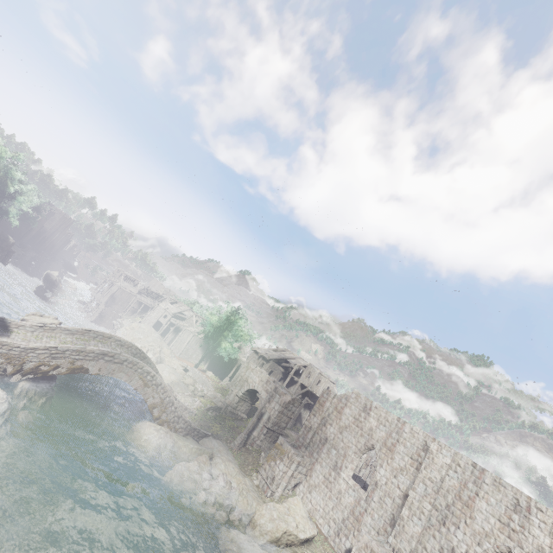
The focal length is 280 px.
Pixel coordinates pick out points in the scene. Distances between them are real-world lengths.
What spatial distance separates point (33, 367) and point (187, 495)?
40.8 feet

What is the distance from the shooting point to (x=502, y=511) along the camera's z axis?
49.3 feet

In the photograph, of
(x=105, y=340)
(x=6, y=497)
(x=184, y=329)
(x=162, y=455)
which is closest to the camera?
(x=6, y=497)

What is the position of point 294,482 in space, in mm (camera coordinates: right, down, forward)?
(1413, 16443, 22062)

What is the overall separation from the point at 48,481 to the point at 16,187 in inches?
1532

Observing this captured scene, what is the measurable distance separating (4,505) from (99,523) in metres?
4.00

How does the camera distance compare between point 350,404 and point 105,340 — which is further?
point 350,404

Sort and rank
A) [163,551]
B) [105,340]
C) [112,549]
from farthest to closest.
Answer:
1. [105,340]
2. [163,551]
3. [112,549]

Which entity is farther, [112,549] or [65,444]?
[65,444]

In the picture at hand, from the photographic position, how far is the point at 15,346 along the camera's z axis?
16.0m

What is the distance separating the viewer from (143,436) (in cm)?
2020

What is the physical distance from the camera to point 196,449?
21.6 metres

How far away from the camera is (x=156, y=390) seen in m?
21.4

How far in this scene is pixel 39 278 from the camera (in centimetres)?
5559

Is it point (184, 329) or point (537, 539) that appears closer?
point (537, 539)

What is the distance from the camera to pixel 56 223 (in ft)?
253

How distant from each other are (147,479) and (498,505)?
2045cm

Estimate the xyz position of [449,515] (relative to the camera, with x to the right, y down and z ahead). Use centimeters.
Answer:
(1015, 1400, 1620)

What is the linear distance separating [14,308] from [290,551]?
34.2 m

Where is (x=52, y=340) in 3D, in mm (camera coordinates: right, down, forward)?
(-15382, 4357, 18969)

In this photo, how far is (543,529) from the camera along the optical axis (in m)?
13.9

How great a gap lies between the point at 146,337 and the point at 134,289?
34857 mm

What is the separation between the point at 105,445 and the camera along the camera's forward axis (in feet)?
59.5
